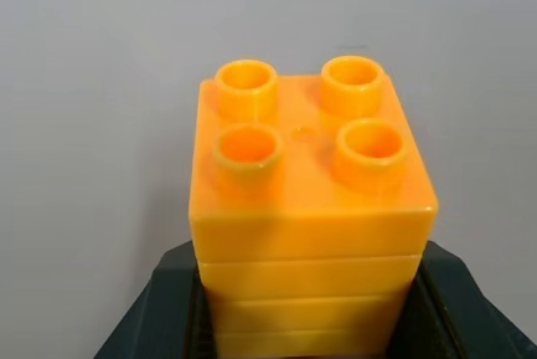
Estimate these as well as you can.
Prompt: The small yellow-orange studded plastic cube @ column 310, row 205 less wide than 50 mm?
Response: Yes.

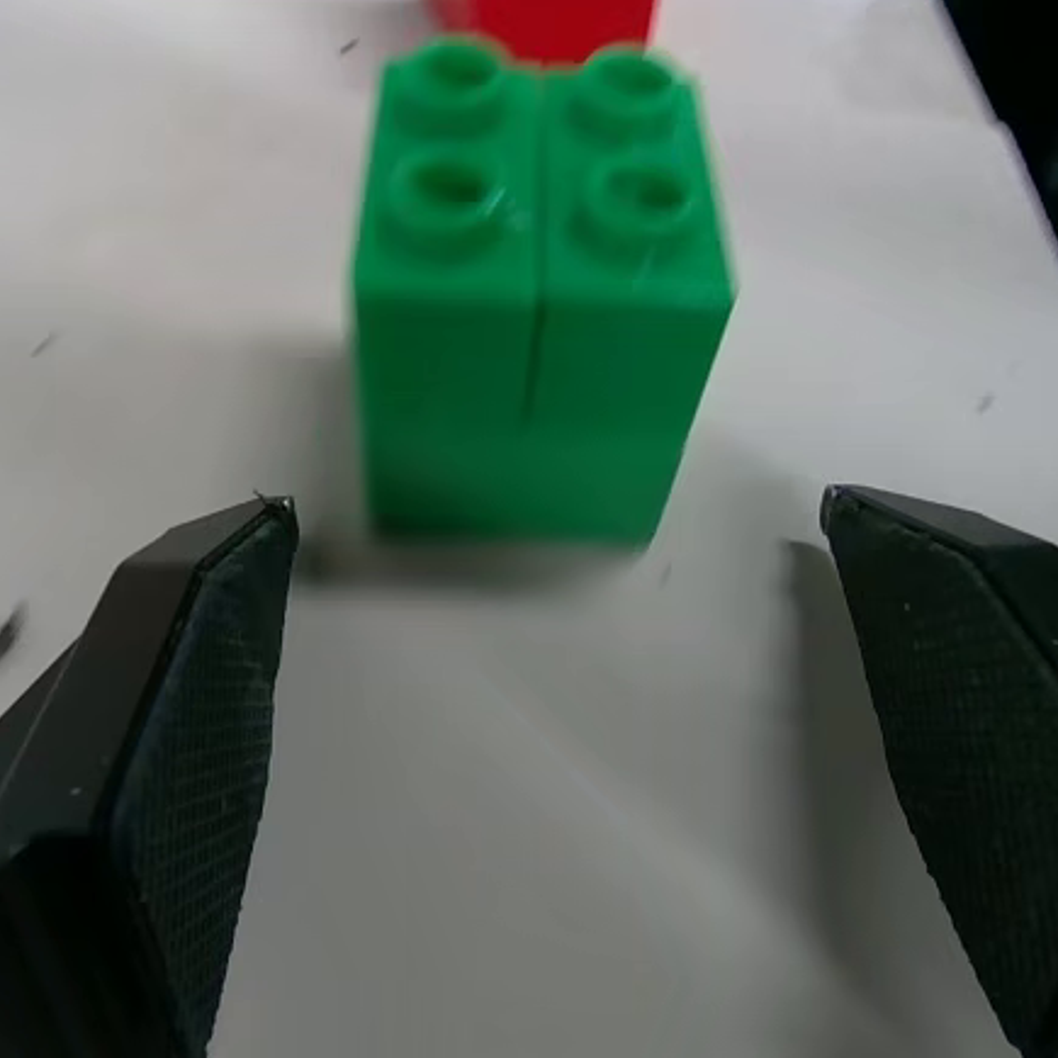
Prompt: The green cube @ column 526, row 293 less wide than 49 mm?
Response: Yes.

